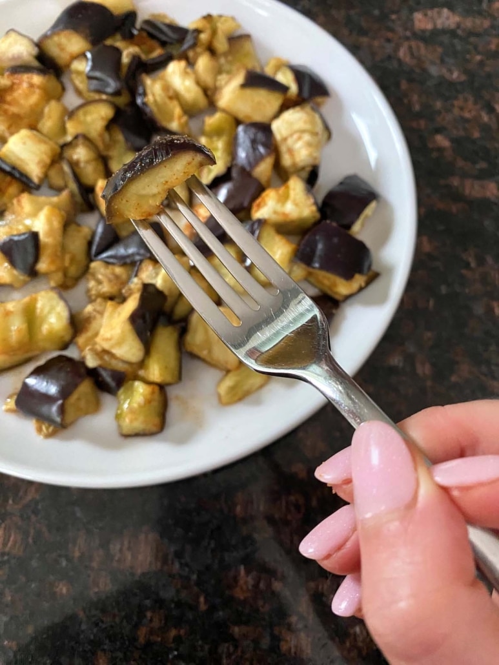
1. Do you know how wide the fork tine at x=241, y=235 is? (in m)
0.005 m
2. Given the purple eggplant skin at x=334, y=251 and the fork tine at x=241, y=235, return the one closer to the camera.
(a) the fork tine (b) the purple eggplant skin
(a)
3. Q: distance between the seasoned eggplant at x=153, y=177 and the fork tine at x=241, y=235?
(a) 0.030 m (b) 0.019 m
(a)
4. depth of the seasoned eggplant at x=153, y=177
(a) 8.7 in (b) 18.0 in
(a)
